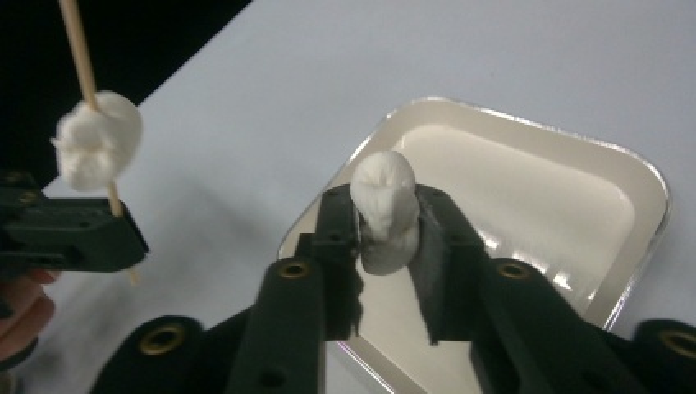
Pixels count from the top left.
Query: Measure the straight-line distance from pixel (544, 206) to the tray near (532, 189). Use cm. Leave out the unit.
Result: 1.1
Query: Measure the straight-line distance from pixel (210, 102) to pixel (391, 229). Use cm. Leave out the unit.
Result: 32.6
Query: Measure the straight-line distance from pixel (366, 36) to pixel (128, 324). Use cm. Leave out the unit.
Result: 29.9
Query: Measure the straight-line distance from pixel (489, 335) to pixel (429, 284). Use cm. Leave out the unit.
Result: 2.0
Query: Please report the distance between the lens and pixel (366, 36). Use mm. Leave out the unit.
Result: 325
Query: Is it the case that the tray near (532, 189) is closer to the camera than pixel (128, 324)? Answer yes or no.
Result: Yes
